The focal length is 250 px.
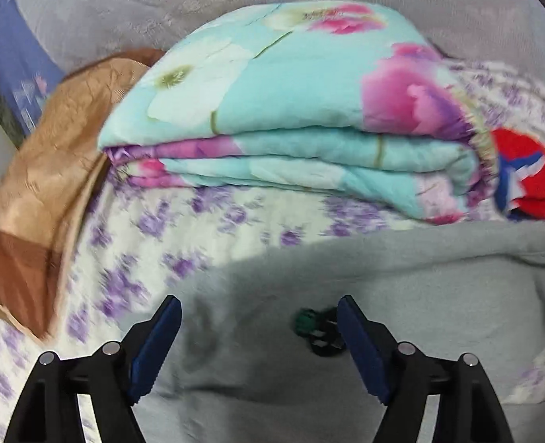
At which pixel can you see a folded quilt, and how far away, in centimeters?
(281,114), 18.4 centimeters

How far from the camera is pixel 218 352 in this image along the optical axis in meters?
0.168

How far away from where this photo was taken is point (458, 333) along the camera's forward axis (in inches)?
5.93

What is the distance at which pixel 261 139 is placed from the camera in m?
0.207

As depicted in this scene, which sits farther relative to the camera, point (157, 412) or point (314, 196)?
point (314, 196)

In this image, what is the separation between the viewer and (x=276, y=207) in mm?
232

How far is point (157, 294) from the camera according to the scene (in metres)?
0.196

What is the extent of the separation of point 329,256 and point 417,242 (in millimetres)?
86

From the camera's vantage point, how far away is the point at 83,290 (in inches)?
7.86

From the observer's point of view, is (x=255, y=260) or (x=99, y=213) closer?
(x=255, y=260)

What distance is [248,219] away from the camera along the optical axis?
0.748 ft

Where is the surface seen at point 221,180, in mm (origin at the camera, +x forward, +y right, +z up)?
(246, -52, 42)

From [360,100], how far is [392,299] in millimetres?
160

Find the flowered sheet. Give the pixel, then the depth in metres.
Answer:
(141, 253), 0.218 metres

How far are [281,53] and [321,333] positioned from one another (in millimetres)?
263

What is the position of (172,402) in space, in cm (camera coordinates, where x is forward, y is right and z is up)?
(12.6, -6.8, -12.6)

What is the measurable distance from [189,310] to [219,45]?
1.000 feet

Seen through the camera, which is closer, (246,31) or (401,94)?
(401,94)

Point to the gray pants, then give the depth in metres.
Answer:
(340, 393), 0.141 metres

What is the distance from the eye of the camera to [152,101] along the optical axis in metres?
0.219

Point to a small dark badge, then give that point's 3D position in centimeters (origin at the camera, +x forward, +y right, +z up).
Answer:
(320,334), at (16.7, 3.7, -8.3)
